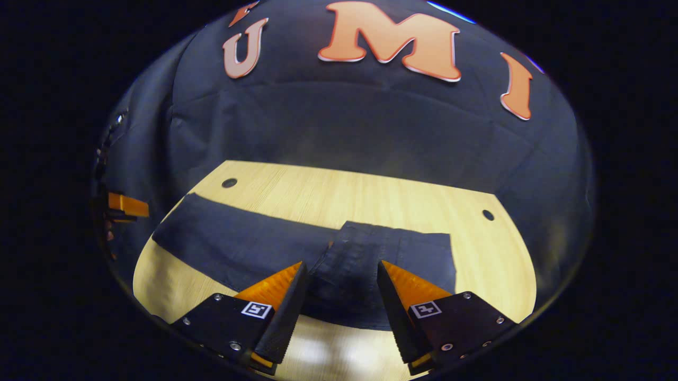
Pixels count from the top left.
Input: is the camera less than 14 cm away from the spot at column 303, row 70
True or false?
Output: false
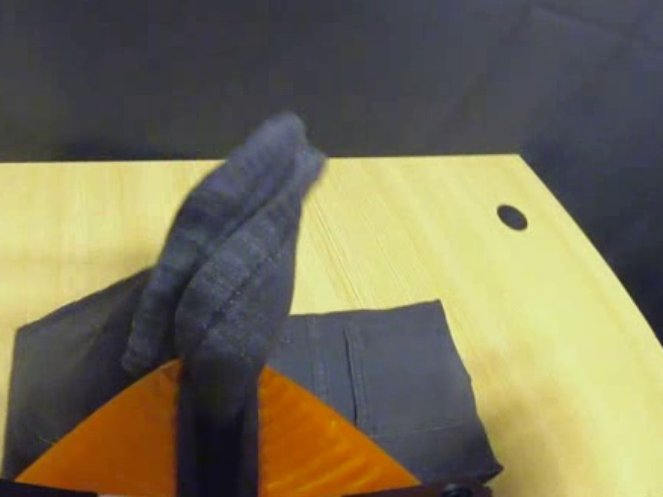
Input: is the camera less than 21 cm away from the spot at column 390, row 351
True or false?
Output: false
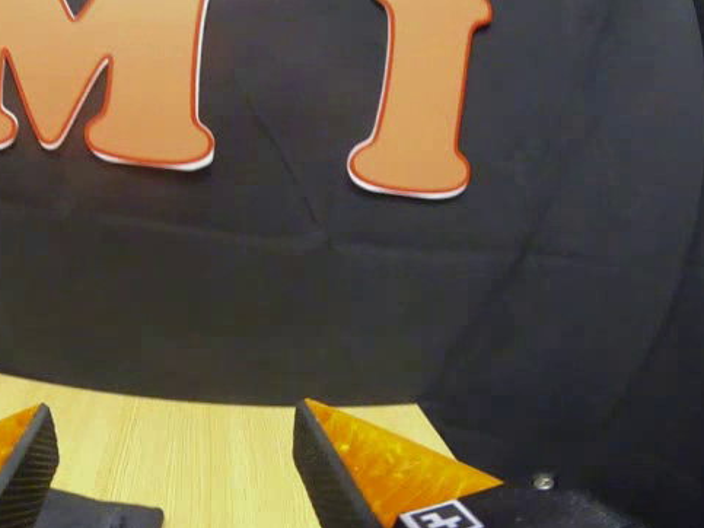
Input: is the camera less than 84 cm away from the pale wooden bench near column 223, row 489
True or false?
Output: true
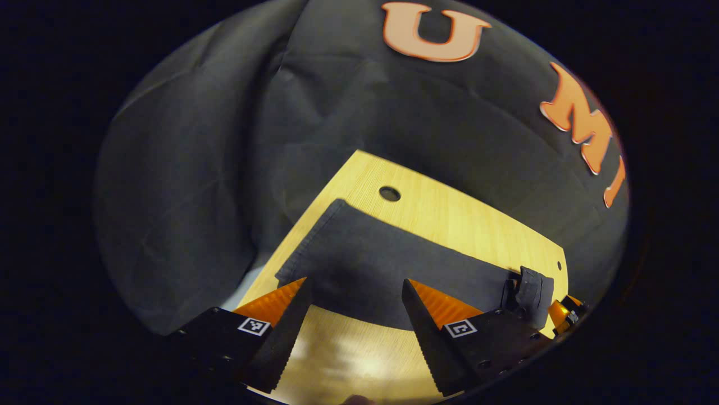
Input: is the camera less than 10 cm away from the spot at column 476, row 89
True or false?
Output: false
